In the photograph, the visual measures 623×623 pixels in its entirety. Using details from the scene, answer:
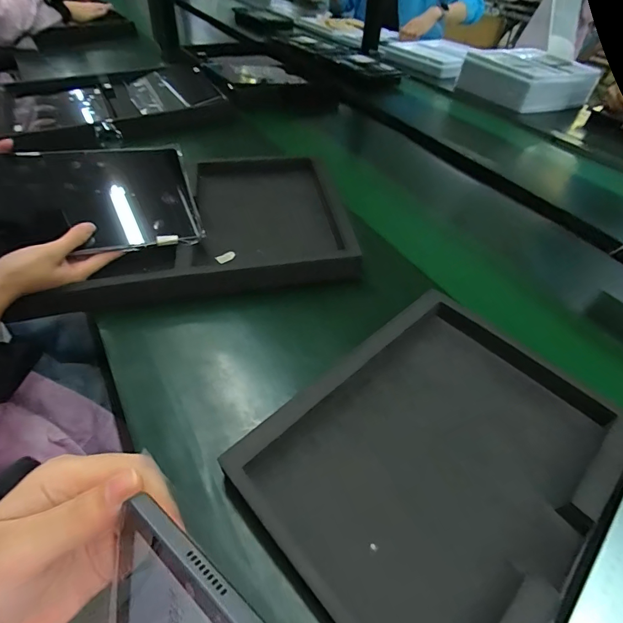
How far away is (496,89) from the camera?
40.82 inches

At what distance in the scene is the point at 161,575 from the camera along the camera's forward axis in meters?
0.277

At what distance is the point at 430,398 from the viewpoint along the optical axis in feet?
1.237

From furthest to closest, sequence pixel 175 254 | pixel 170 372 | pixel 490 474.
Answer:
pixel 175 254
pixel 170 372
pixel 490 474

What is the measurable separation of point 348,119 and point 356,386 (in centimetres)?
81.7

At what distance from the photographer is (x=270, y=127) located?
0.867m

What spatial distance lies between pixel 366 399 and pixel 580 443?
0.624ft

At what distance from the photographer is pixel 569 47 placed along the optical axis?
1.114m

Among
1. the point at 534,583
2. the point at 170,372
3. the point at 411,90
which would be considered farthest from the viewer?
the point at 411,90

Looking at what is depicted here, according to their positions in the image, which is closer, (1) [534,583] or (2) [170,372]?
(1) [534,583]

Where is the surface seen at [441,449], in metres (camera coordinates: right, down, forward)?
(0.119, 0.126, 0.351)

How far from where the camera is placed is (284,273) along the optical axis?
0.472 meters

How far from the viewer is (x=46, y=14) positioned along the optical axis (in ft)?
3.572

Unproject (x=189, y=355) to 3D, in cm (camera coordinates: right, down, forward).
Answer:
(-13.2, 4.8, 41.9)

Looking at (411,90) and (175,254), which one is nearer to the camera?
(175,254)

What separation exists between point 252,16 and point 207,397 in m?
1.713

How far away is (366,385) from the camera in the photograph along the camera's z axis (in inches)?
14.75

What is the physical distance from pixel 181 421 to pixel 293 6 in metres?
2.556

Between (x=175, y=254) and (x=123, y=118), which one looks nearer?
(x=175, y=254)

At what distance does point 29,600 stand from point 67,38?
1.335 meters

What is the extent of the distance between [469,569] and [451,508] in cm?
4.4

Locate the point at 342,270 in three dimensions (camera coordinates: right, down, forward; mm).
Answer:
(39, -50, 477)

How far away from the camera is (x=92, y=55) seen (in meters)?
1.090
